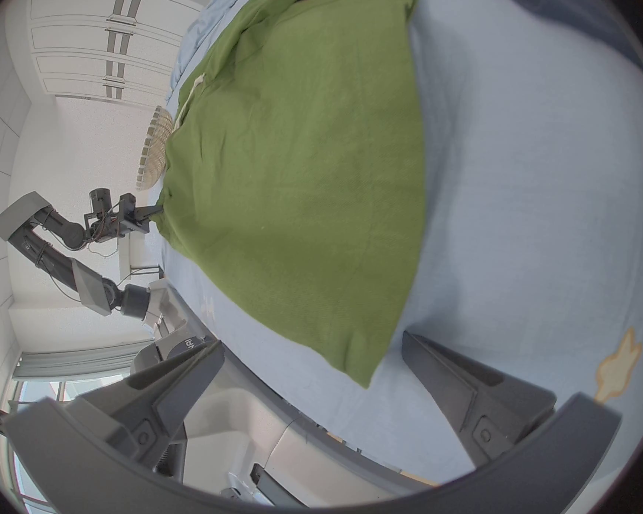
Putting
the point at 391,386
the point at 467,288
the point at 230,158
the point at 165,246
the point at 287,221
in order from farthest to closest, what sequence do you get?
1. the point at 165,246
2. the point at 230,158
3. the point at 287,221
4. the point at 391,386
5. the point at 467,288

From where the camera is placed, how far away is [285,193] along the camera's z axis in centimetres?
11.7

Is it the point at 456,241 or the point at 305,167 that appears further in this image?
the point at 305,167

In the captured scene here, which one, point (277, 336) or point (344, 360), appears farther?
point (277, 336)

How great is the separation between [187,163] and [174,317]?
0.276 meters

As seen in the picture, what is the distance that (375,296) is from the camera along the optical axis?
0.086 meters

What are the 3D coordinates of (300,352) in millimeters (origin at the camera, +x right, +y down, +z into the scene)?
(-14, 65, 122)

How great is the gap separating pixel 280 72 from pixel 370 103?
0.096 meters

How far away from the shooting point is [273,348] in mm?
139

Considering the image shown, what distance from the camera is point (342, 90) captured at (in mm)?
83

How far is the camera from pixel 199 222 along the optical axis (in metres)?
0.194

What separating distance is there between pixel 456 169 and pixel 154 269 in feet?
12.099

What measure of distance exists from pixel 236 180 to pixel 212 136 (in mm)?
77

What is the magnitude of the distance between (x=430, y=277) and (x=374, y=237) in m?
0.030

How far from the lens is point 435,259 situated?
0.237ft

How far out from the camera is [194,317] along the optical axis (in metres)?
0.273

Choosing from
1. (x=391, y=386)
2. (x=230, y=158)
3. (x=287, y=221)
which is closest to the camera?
(x=391, y=386)

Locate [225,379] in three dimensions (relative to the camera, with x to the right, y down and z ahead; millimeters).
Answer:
(-102, 136, 174)

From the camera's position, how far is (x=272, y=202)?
124 millimetres

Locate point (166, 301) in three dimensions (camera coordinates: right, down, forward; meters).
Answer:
(-0.350, 0.106, 0.351)

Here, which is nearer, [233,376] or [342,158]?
[342,158]

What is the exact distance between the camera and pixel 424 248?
0.075 m
